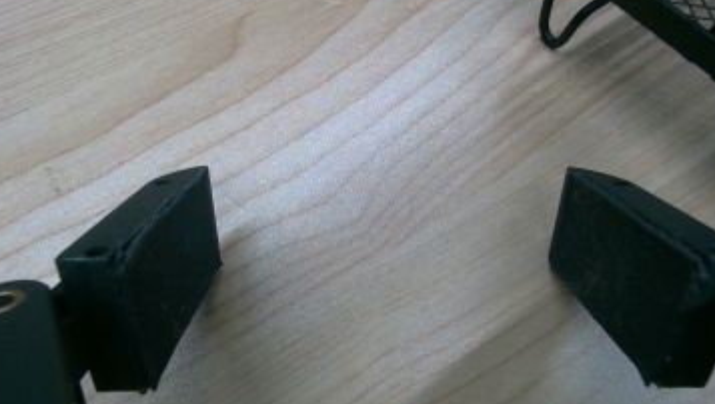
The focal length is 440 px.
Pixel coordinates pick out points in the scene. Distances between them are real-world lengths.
<question>What distance is there between the spot at pixel (609,9) and the spot at pixel (505,253)? Round it. Reply in plain English.</question>
<answer>Roughly 9 centimetres in a straight line.</answer>
<question>Is the spot at pixel (517,235) at less than 26 centimetres from the camera? Yes or no?</question>
<answer>Yes</answer>
<question>From the camera, how far is the spot at pixel (515,53)? Round it. Reply in plain English.</question>
<answer>Maybe 13 centimetres.</answer>
